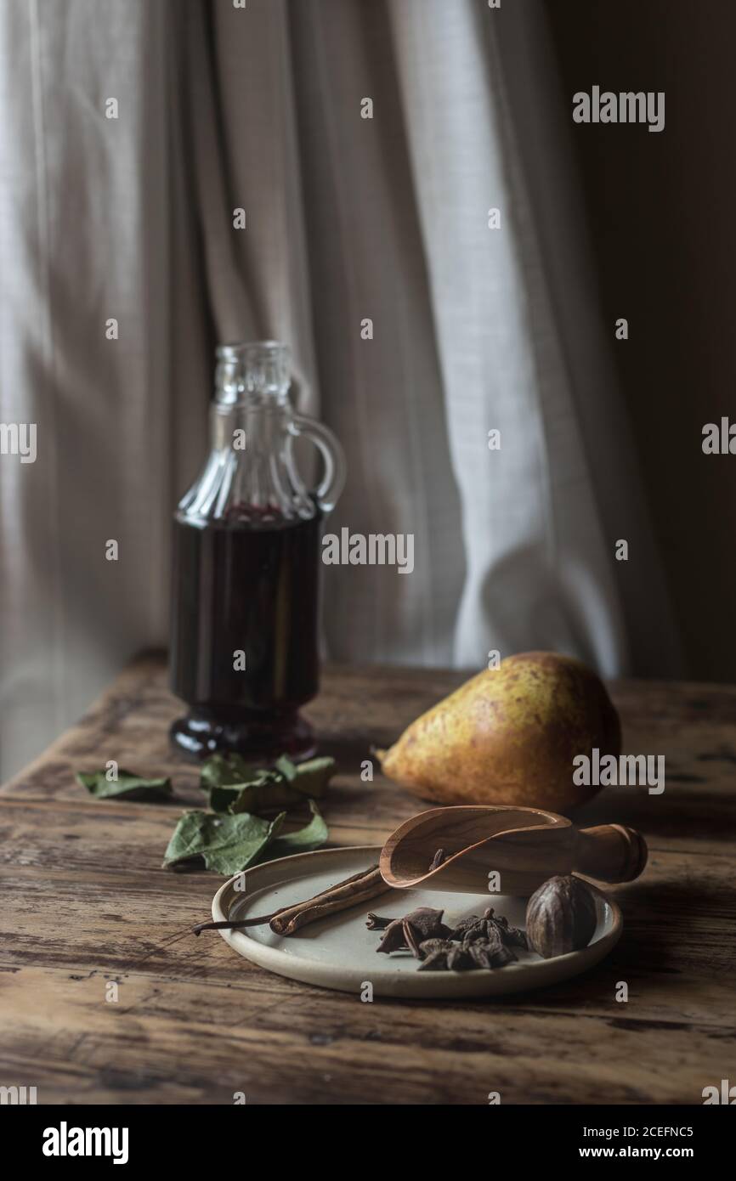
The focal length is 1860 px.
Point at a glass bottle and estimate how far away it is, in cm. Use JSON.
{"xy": [251, 567], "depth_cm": 81.3}
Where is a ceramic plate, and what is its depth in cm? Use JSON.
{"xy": [358, 945], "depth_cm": 64.0}
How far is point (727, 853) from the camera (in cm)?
73.5
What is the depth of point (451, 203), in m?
0.96
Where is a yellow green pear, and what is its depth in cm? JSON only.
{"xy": [508, 737], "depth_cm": 73.8}
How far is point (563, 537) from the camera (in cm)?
98.1
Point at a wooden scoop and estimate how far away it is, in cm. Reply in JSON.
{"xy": [505, 850], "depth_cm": 66.2}
